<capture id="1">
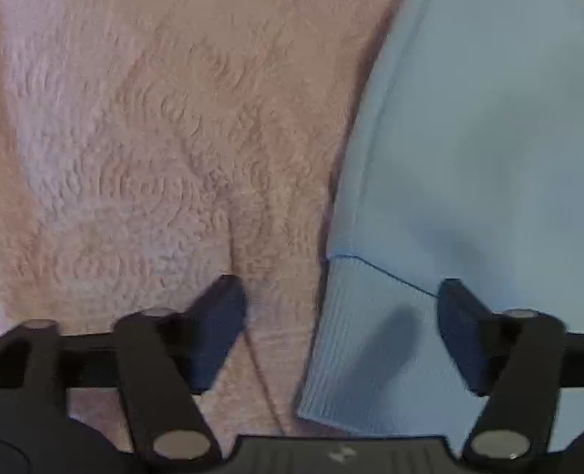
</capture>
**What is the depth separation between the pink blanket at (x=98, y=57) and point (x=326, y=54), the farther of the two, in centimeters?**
Approximately 3.2 cm

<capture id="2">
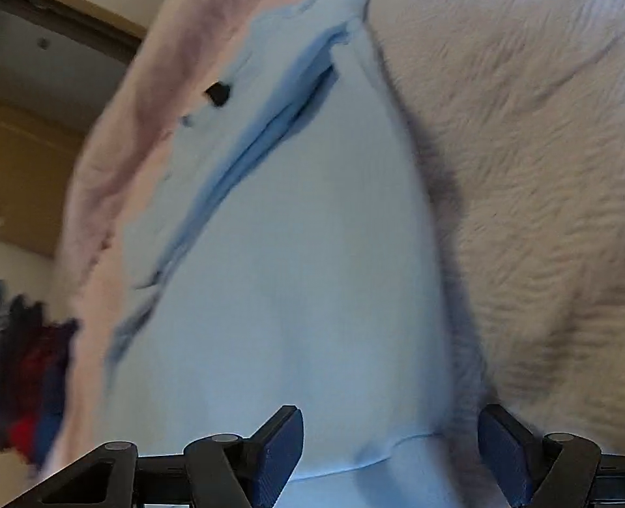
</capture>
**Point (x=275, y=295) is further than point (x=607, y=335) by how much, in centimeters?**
Approximately 15.0 cm

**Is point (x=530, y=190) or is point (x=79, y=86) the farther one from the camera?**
Point (x=79, y=86)

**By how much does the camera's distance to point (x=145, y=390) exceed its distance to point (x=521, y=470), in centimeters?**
Approximately 31.6 cm

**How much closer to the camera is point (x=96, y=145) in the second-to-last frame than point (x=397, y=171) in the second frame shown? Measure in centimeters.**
2.9 cm

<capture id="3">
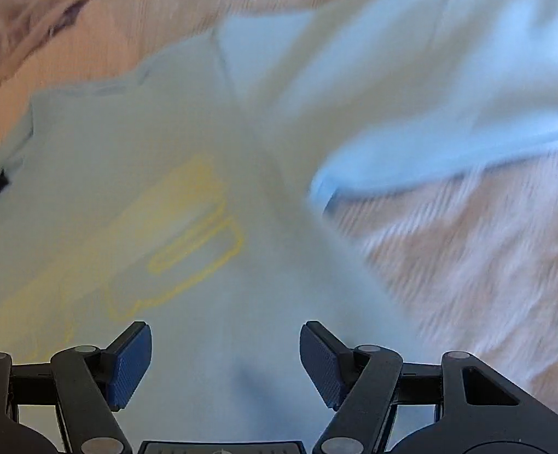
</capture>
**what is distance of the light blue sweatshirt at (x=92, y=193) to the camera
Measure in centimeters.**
Approximately 26.6 cm

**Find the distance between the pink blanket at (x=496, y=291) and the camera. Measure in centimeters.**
Approximately 17.5 cm

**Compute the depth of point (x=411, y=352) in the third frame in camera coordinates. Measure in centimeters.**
Approximately 17.7 cm

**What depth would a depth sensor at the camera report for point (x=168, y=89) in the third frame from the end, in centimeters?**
Approximately 18.2 cm

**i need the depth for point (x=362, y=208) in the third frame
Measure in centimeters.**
Approximately 20.8 cm

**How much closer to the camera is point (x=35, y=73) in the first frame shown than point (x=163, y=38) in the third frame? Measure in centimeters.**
13.2 cm

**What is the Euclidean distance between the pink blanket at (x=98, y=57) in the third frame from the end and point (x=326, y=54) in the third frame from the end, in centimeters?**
Approximately 9.0 cm

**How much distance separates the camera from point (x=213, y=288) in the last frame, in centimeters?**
Approximately 21.5 cm

